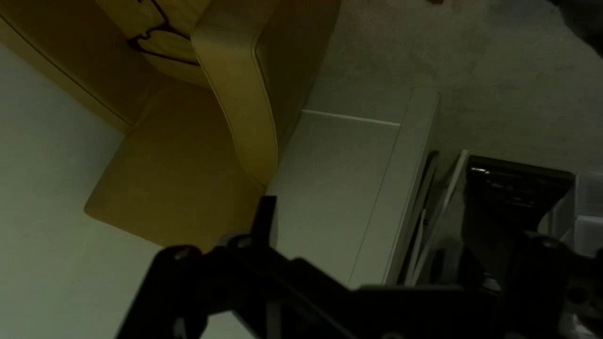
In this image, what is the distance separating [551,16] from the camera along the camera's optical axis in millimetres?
881

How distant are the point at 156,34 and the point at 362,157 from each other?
756mm

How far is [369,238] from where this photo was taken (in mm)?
1107

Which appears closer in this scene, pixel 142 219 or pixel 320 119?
pixel 142 219

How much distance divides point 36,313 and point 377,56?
4.849 feet

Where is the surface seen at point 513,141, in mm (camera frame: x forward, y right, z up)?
(1333, 810, 110)

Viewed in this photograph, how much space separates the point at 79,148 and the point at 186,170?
1.230 ft

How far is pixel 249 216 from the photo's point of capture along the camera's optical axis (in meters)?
1.176

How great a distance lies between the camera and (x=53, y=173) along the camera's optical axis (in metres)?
1.117

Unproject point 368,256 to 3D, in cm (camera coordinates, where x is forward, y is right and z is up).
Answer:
(108.5, 20.6, -27.0)

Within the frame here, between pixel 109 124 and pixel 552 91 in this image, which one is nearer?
pixel 552 91

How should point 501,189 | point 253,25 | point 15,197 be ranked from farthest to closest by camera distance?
point 501,189
point 15,197
point 253,25

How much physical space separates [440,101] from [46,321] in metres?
1.646

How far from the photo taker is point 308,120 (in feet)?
4.449

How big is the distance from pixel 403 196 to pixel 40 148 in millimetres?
1151

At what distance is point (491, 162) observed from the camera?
1459 mm

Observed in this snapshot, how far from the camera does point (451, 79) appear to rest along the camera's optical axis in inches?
46.50

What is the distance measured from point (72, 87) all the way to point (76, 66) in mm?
83

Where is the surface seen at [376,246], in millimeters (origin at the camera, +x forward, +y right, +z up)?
(1090, 232, -241)

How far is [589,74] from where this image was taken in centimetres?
97.5

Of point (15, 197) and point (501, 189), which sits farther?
point (501, 189)

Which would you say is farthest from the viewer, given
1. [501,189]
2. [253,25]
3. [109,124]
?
[501,189]

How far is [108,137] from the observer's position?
1.256m
